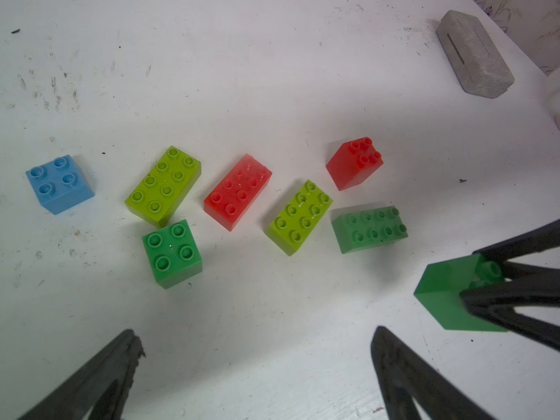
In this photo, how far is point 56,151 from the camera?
0.191 m

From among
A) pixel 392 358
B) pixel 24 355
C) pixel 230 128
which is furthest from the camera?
pixel 230 128

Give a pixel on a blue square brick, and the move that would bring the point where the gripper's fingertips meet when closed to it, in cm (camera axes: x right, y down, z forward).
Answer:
(60, 184), offset (-15.9, -6.7, 7.0)

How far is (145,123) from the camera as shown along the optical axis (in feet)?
0.746

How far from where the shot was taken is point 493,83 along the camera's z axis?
40.2 centimetres

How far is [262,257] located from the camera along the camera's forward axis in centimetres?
21.1

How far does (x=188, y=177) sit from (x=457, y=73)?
0.481 metres

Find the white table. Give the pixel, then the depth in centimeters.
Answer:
(250, 72), 29.7 centimeters

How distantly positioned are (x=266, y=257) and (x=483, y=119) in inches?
16.12

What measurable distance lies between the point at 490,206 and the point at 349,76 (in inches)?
9.43

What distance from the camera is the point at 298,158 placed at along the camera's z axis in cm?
26.6

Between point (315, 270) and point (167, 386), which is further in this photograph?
point (315, 270)

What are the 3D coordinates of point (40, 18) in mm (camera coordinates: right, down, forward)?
(-273, -205, 239)

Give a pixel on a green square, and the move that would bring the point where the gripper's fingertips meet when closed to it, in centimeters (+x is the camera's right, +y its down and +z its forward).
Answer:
(171,252), offset (-6.4, -2.2, 5.8)

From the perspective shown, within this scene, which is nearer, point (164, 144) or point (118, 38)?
point (164, 144)

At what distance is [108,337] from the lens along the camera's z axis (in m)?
0.156

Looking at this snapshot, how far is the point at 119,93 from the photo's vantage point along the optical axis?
23.2cm

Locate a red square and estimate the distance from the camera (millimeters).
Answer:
(354,164), 236 millimeters

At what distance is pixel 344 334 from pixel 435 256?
0.442ft

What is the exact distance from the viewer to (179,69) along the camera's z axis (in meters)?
0.266

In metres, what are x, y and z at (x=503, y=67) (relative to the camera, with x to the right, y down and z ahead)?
(0.351, -0.211, 0.409)
